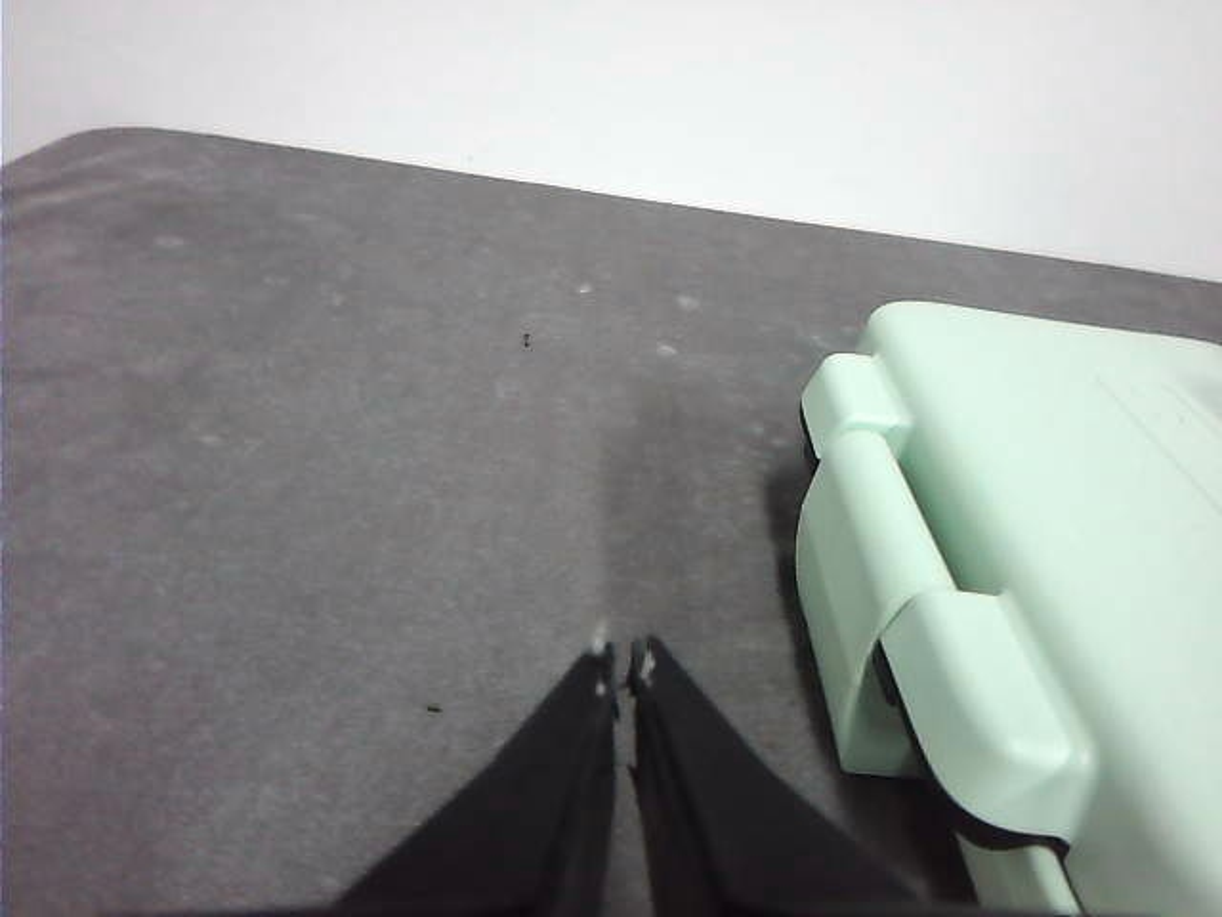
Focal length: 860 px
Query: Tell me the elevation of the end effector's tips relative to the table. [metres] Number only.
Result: 0.112
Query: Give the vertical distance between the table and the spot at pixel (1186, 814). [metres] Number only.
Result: 0.082
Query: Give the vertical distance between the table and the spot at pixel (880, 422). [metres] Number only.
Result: 0.075
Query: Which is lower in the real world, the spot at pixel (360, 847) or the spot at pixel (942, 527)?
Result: spot at pixel (360, 847)
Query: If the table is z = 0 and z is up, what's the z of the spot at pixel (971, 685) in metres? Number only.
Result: 0.073
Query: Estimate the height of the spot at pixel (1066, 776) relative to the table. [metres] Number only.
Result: 0.073
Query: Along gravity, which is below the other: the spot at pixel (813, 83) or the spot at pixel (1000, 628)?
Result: spot at pixel (1000, 628)
